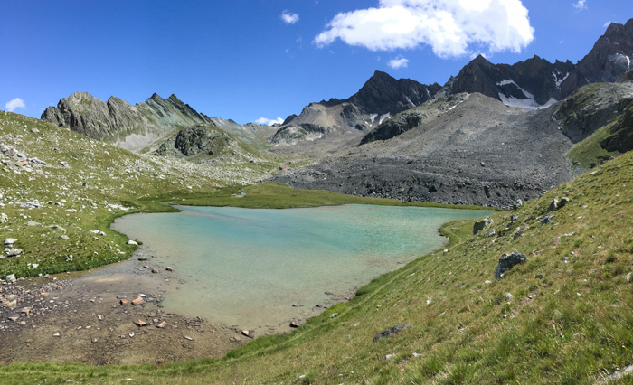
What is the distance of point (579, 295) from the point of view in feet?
34.7

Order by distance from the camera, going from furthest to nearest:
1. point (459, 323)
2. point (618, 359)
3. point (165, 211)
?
point (165, 211), point (459, 323), point (618, 359)

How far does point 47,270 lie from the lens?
96.1ft

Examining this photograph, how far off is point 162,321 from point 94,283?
456 inches

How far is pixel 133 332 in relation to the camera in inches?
834

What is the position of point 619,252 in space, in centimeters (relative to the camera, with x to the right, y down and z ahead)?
(1313, 260, 1252)

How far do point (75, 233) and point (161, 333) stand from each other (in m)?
25.5

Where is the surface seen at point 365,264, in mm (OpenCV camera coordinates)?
(7198, 10500, 42250)

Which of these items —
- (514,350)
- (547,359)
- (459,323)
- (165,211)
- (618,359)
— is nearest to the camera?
(618,359)

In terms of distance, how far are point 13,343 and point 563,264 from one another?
3247 centimetres

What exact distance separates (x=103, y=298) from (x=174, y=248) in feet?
57.1

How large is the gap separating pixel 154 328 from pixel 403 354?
19.1 meters

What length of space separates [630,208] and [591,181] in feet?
38.8

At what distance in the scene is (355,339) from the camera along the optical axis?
1722cm

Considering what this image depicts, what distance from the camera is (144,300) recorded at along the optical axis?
26266mm

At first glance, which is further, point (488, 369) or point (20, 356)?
point (20, 356)

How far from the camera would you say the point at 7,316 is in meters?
21.1

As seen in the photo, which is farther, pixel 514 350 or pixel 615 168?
pixel 615 168

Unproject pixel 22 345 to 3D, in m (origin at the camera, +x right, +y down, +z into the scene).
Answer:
(-18.65, 9.71, 18.33)

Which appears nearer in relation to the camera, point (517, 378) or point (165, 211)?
point (517, 378)

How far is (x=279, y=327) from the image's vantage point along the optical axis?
24031mm

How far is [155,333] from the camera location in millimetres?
21375

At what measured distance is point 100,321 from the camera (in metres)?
22.1
